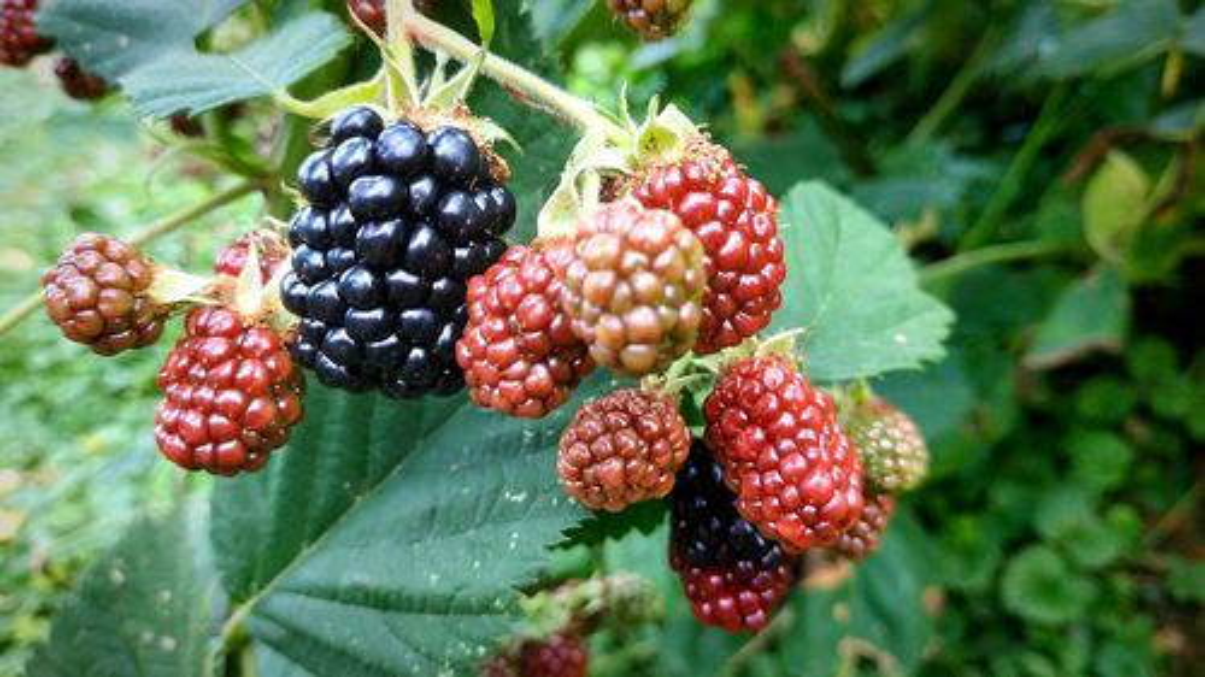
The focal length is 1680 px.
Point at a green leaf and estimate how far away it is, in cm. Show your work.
Position in the image: (391, 533)
Opposite edges: (227, 586), (555, 475)
Size in pixels = √((555 - 227)² + (586 - 475)²) = 346 px
Real size ≈ 4.0 cm
Distance = focal length · real size / size in pixels = 1680 · 4.0 / 346 = 19.4 cm
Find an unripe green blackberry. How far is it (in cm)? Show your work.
Position in the image: (635, 287)
Opposite edges: (630, 201), (639, 374)
Size in pixels = √((639 - 630)² + (374 - 201)²) = 173 px
Real size ≈ 1.4 cm
Distance = focal length · real size / size in pixels = 1680 · 1.4 / 173 = 13.6 cm
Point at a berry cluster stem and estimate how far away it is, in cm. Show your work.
Position in the image: (507, 73)
Opposite edges: (391, 6), (622, 136)
Size in pixels = √((622 - 391)² + (136 - 6)²) = 265 px
Real size ≈ 2.6 cm
Distance = focal length · real size / size in pixels = 1680 · 2.6 / 265 = 16.5 cm
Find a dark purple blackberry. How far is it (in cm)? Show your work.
Position in the image: (391, 254)
Opposite edges: (367, 389), (413, 126)
Size in pixels = √((413 - 367)² + (389 - 126)²) = 267 px
Real size ≈ 2.4 cm
Distance = focal length · real size / size in pixels = 1680 · 2.4 / 267 = 15.1 cm
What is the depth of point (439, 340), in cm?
15.4
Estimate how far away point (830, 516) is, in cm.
15.7
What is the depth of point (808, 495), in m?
0.156
